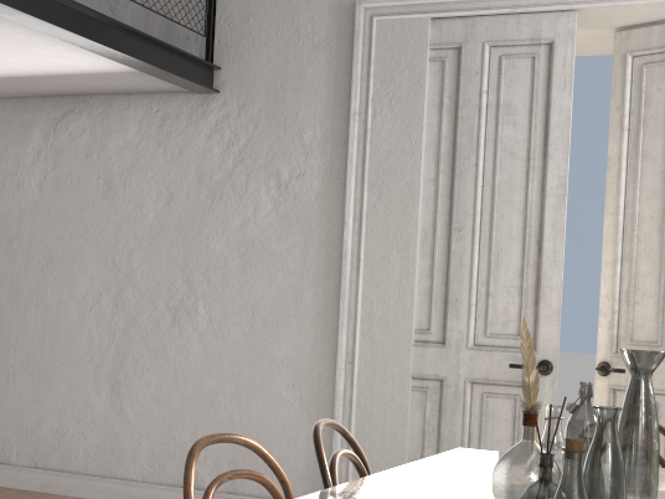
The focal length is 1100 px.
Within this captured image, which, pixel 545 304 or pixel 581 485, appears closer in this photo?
pixel 581 485

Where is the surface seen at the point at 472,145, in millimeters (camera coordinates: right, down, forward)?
(739, -546, 5858)

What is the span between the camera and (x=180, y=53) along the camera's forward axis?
6125mm

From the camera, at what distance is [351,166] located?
6072 mm

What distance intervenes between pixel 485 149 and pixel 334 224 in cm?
93

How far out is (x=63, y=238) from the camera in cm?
686

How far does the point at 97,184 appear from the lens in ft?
22.3

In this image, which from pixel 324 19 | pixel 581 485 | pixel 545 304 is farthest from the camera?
pixel 324 19

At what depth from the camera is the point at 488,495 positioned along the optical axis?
8.84 feet

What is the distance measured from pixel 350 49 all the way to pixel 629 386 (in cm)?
387

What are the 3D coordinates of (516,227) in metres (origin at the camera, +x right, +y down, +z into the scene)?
(0.96, -0.11, 5.75)

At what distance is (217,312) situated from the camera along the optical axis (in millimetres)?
6381

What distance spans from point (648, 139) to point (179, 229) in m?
2.70

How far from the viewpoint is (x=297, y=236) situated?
20.4ft

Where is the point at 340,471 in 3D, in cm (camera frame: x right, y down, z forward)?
(4, 122, 599)

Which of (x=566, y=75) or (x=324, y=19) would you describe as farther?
(x=324, y=19)

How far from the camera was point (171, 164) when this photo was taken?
6577mm

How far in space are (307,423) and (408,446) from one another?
0.60m

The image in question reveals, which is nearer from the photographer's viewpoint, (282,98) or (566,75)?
(566,75)

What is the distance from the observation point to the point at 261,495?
20.3 ft

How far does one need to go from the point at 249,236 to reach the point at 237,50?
1.08 meters

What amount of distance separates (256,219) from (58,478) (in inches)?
80.8

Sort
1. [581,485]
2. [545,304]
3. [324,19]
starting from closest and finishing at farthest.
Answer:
[581,485]
[545,304]
[324,19]
